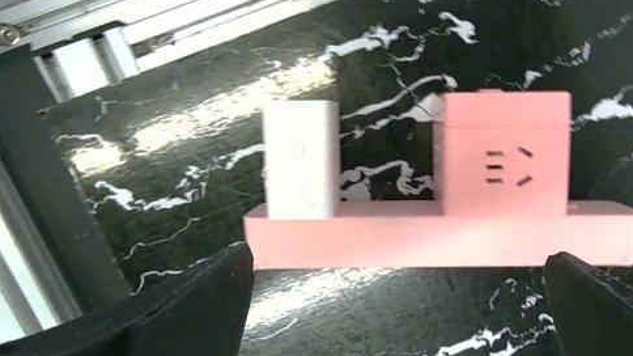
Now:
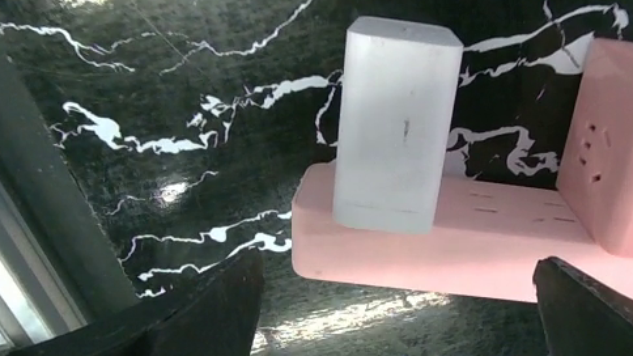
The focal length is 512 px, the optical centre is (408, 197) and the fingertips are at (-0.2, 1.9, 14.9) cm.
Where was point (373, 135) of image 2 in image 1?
[284, 159]
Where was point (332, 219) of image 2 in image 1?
[269, 219]
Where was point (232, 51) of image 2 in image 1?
[203, 135]
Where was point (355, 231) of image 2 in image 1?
[283, 223]
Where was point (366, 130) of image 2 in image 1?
[279, 156]
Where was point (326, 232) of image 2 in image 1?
[267, 229]
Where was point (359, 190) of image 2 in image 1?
[280, 194]
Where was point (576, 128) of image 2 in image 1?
[434, 154]
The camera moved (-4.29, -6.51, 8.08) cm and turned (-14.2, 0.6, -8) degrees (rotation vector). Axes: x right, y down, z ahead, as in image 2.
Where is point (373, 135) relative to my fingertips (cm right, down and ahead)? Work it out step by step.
Same point in image 1: (284, 159)
Lens distortion: small
Corrected for the turn = (284, 159) rotated by (14.2, -0.6, 8) degrees = (287, 8)
Shift in y = 8 - 135 = -127 px
Pixels from centre = 8 - 197 = -189 px
Depth = (focal length · move down - pixels from centre · move ahead) / shift = (512 · (-6.51) - (-189) · 8.08) / (-127) = (-3333.12 - (-1527.12)) / (-127) = -1806 / (-127) = 14.2 cm
Right of the camera = (x - centre x) · depth / focal length = (373 - 408) · 14.2 / 512 = -1.0 cm
Down from the camera = (y - centre y) · depth / focal length = (135 - 197) · 14.2 / 512 = -1.7 cm
From the fingertips = (right, down, depth) - fingertips = (-1.0, -1.7, 14.2) - (-0.2, 1.9, 14.9) = (-0.8, -3.6, -0.7) cm
Between the fingers? no
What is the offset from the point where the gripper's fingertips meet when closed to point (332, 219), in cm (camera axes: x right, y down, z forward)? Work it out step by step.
Same point in image 1: (269, 219)
Lens distortion: small
Corrected for the turn = (269, 219) rotated by (14.2, -0.6, 8) degrees = (267, 70)
Shift in y = 70 - 219 = -149 px
Pixels from centre = 70 - 197 = -127 px
Depth = (focal length · move down - pixels from centre · move ahead) / shift = (512 · (-6.51) - (-127) · 8.08) / (-149) = (-3333.12 - (-1026.16)) / (-149) = -2306.96 / (-149) = 15.5 cm
Right of the camera = (x - centre x) · depth / focal length = (332 - 408) · 15.5 / 512 = -2.3 cm
Down from the camera = (y - centre y) · depth / focal length = (219 - 197) · 15.5 / 512 = 0.7 cm
From the fingertips = (right, down, depth) - fingertips = (-2.3, 0.7, 15.5) - (-0.2, 1.9, 14.9) = (-2.1, -1.2, 0.6) cm
Between the fingers? maybe
